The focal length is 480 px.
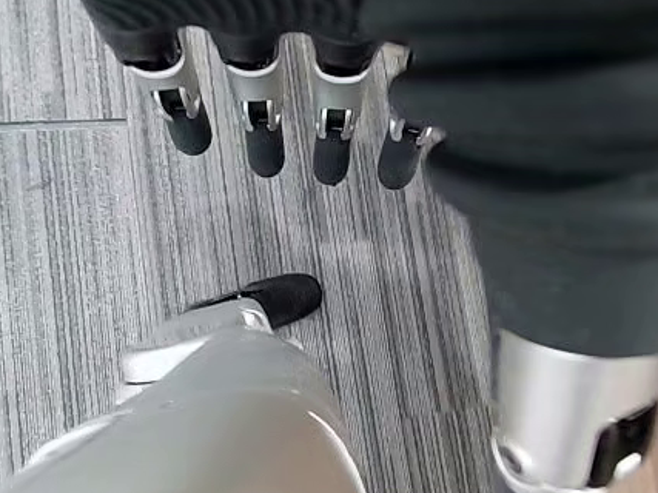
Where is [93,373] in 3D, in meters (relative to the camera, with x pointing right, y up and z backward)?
(-0.274, -0.148, -0.535)

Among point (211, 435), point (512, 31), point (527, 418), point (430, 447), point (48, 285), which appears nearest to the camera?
point (512, 31)

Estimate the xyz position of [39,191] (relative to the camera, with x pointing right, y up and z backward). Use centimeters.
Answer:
(-34.5, 6.5, -56.5)

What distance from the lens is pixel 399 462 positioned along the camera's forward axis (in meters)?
0.61

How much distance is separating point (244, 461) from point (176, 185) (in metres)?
0.53

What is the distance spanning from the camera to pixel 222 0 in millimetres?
77

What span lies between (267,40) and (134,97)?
0.58m

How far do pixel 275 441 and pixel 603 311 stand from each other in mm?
105

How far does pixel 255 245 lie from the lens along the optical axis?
0.62m

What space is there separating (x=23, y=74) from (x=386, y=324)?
1.805 feet

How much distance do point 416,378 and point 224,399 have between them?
51.3 centimetres

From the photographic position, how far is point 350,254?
2.142 feet

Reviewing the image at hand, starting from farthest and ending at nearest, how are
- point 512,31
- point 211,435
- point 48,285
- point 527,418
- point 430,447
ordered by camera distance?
point 430,447, point 48,285, point 211,435, point 527,418, point 512,31

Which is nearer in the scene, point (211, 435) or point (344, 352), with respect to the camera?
point (211, 435)

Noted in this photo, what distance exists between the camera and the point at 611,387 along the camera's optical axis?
0.07 m

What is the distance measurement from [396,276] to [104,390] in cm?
39.8

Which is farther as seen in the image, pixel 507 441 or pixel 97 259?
pixel 97 259

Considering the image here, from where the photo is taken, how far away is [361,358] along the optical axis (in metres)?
0.62

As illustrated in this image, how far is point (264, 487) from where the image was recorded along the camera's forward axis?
12.0cm

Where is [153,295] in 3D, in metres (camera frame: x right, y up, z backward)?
(-0.214, -0.059, -0.573)

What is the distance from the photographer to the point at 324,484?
0.457ft

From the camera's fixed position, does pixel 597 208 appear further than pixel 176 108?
No

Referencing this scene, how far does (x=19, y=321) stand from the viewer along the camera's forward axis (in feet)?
1.73
